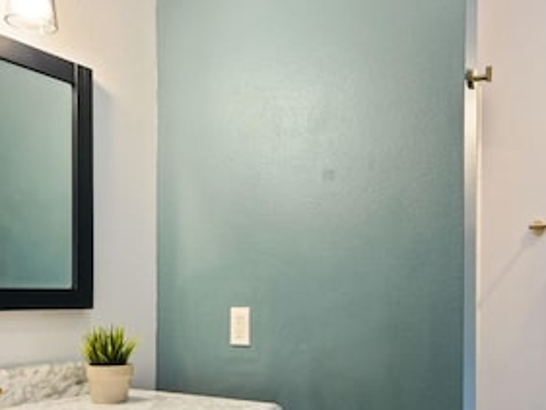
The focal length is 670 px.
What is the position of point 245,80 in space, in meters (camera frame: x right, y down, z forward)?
(-0.09, -0.37, 2.14)

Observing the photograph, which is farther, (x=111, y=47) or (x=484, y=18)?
(x=484, y=18)

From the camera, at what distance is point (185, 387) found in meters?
2.10

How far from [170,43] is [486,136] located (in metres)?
1.28

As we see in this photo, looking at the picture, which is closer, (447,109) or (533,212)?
(447,109)

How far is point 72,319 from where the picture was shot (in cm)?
190

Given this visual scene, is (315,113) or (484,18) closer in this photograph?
(315,113)

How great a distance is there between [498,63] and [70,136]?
1690 mm

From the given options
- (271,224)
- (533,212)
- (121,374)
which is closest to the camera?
(121,374)

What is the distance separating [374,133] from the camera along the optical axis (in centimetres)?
190

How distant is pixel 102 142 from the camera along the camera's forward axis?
81.3 inches

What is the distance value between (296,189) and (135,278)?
0.60 m

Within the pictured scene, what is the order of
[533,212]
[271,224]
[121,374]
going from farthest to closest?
[533,212] → [271,224] → [121,374]

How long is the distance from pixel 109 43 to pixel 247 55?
0.43m

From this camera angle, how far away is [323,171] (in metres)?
1.96

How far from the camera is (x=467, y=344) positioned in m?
1.72

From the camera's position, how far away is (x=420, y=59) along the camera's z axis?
73.2 inches

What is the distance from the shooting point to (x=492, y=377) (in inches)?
102

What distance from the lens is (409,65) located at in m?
1.87

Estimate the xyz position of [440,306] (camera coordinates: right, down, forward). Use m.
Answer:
(0.43, 0.27, 1.74)

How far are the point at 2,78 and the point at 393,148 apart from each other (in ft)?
3.43

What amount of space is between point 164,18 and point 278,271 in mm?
959

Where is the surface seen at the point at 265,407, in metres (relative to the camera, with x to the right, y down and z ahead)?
(-0.02, 0.53, 1.70)
